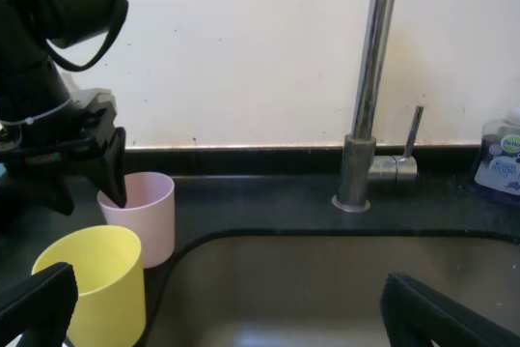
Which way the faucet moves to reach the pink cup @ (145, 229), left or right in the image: left.
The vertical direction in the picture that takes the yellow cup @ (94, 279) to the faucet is up.
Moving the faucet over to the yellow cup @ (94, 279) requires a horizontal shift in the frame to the left.
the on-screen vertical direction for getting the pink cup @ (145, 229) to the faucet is up
